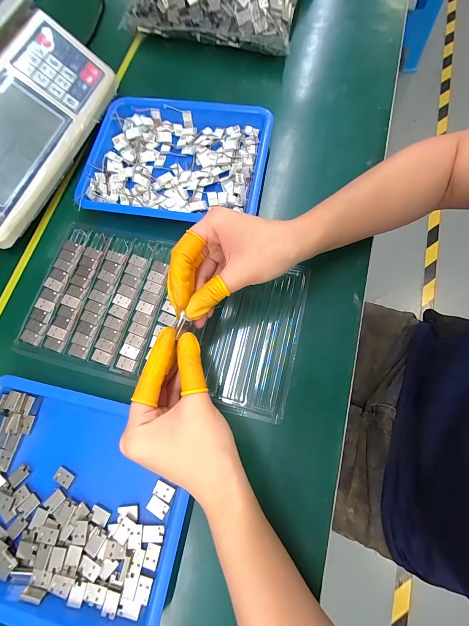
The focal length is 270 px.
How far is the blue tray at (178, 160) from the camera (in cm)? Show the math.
Opposite edges: (90, 152), (264, 173)
Physical size: about 21.3 cm
Size in the image = sqrt((264 - 90)^2 + (173 - 152)^2) = 175 px
Distance from the camera = focal length * physical size / size in the image = 270 * 21.3 / 175 = 32.9 cm
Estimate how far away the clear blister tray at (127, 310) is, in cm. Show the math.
Opposite edges: (32, 302), (296, 354)
Physical size: about 28.8 cm
Size in the image = sqrt((296 - 32)^2 + (354 - 302)^2) = 269 px
Distance from the camera = focal length * physical size / size in the image = 270 * 28.8 / 269 = 28.9 cm
